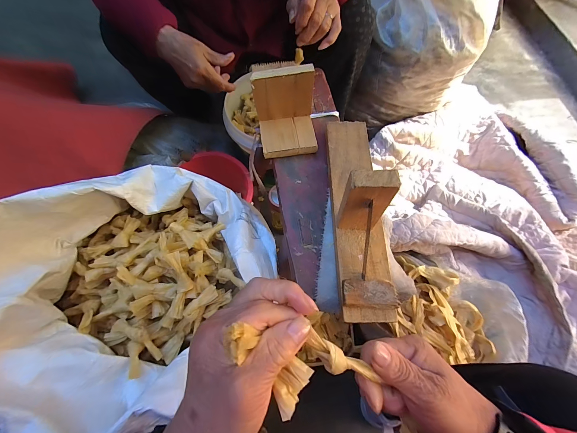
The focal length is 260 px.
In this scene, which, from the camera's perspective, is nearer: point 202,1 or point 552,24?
point 202,1

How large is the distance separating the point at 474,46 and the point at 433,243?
18.45 inches

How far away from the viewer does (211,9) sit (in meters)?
0.56

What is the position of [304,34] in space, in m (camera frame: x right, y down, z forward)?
(0.027, -0.296, 0.421)

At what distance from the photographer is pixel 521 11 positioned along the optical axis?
50.85 inches

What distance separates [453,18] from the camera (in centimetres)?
59.2

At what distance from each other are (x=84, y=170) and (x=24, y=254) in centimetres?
40.8

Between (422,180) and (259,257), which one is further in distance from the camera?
(422,180)

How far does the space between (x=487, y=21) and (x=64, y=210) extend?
97.7cm

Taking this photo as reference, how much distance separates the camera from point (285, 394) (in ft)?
0.57

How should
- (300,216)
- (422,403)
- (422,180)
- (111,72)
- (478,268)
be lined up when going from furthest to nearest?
(111,72) > (422,180) > (478,268) > (300,216) > (422,403)

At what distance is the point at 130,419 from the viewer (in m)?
0.25

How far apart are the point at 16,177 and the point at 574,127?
6.018 feet

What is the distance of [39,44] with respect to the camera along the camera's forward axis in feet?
3.91

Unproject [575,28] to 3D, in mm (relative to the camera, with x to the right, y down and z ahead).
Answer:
(1292, -847, 1162)

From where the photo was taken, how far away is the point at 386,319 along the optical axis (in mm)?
278

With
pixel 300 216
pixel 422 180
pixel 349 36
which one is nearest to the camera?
pixel 300 216

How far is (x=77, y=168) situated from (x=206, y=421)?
71.3cm

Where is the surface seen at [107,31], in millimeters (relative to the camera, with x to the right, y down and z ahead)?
(-365, -373, 521)

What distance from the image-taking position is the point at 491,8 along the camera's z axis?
2.093ft

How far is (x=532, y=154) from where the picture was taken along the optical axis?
776mm

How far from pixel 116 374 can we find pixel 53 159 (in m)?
0.57
